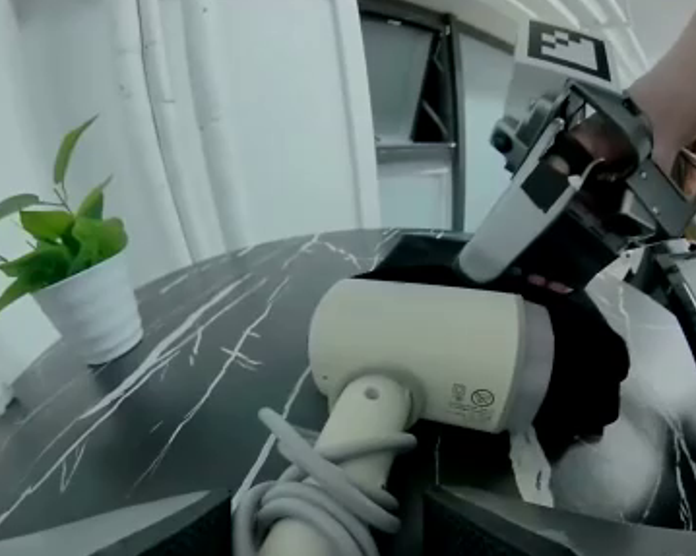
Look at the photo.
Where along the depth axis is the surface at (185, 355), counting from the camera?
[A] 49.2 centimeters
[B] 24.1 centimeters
B
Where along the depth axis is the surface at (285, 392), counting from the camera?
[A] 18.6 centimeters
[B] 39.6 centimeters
A
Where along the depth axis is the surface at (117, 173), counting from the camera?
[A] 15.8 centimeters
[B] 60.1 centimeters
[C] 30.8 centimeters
B
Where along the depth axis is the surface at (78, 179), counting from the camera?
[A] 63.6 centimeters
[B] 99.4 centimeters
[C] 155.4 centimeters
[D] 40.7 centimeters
A
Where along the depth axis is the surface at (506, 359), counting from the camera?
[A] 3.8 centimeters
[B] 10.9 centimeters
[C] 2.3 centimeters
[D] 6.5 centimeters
B
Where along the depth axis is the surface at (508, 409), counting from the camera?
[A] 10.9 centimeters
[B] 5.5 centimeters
A
